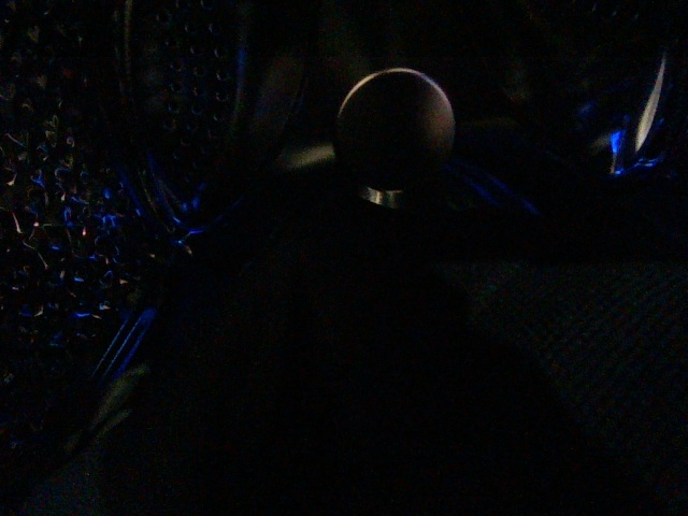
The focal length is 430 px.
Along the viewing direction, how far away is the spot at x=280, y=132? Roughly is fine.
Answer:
16 inches
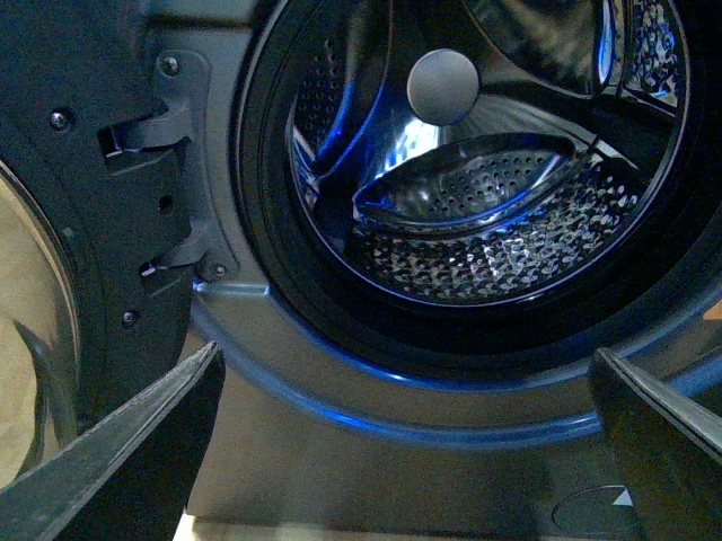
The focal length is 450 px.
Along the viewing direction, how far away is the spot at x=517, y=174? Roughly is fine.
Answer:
27 inches
